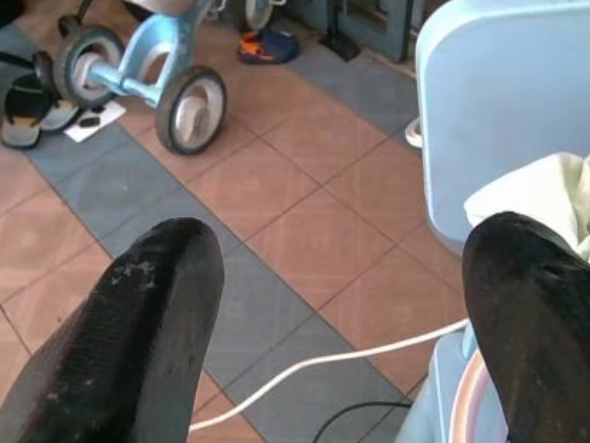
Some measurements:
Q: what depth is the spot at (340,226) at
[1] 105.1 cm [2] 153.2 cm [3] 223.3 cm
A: 1
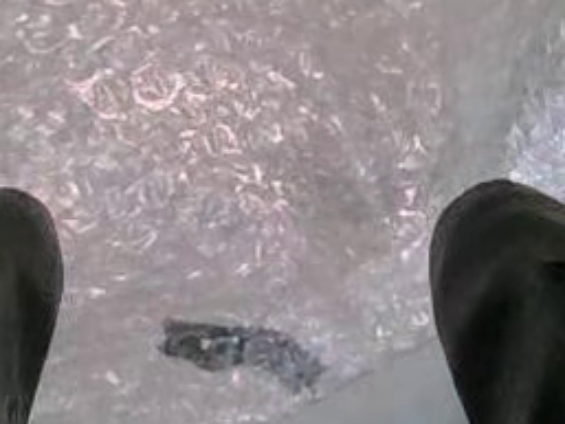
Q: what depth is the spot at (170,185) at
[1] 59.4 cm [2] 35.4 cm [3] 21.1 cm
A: 3
